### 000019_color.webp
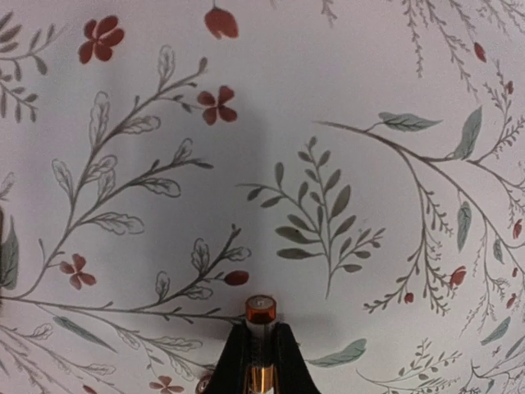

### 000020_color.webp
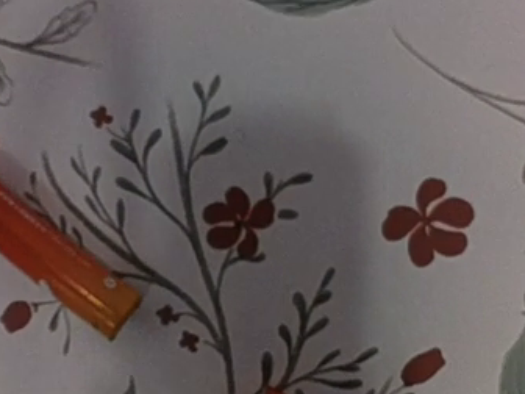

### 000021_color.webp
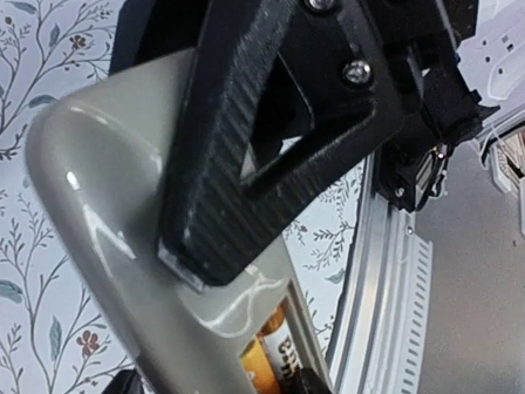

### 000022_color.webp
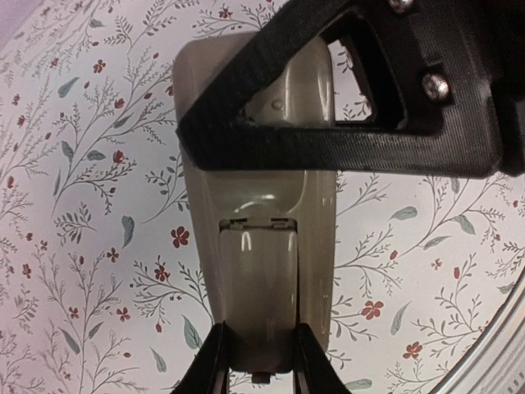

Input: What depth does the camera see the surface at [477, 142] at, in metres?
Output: 0.050 m.
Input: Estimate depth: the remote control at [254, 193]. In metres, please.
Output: 0.081 m.
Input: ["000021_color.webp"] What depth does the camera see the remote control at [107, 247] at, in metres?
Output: 0.058 m.
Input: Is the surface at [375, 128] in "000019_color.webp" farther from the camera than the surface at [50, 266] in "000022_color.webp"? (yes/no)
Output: No.
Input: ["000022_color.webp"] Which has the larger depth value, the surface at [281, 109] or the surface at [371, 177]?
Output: The surface at [371, 177].
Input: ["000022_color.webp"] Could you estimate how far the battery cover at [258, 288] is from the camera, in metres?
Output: 0.085 m.
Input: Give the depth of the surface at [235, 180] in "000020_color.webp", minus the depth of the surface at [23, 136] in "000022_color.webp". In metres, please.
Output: -0.145 m.
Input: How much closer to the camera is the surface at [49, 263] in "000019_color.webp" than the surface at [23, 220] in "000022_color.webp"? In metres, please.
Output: 0.150 m.
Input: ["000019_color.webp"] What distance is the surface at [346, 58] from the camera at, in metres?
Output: 0.081 m.
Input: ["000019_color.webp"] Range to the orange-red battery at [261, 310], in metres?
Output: 0.089 m.
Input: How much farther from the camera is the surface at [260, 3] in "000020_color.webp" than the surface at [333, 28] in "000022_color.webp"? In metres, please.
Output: 0.023 m.
